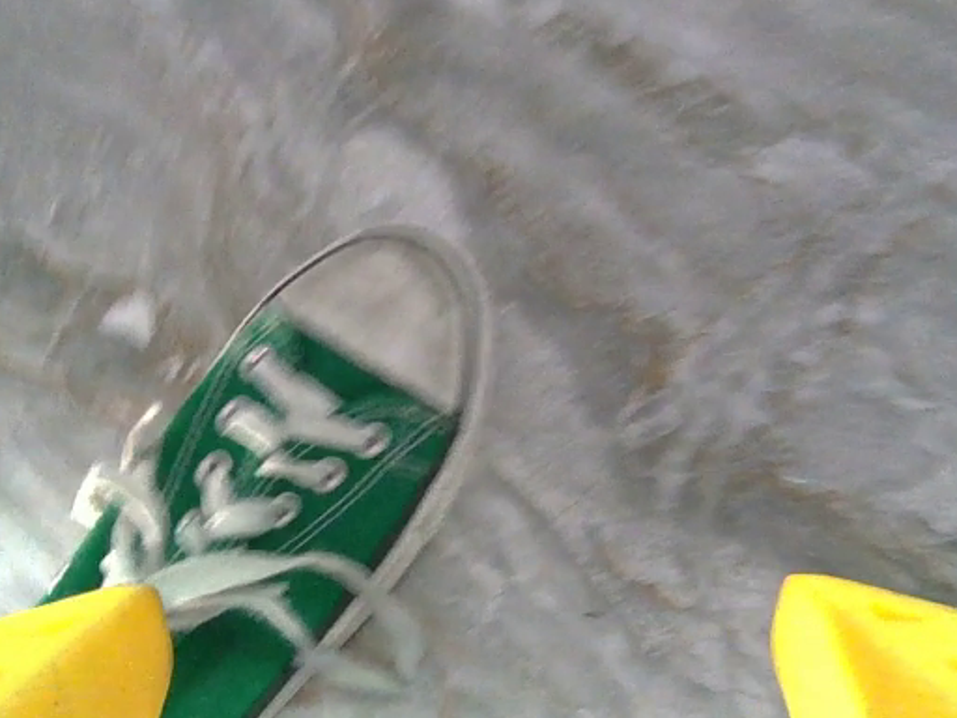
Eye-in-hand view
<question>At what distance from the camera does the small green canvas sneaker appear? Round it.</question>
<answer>around 21 cm</answer>
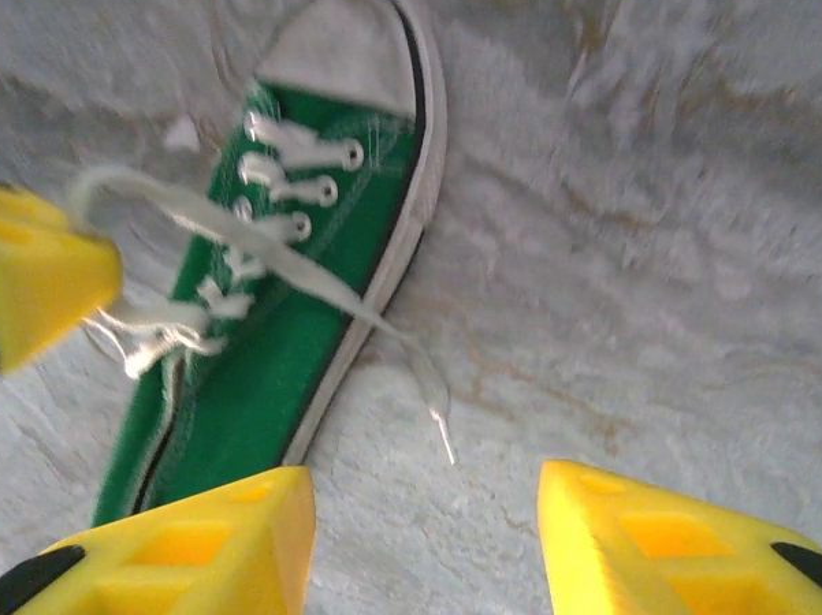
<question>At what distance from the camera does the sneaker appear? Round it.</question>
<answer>around 20 cm</answer>
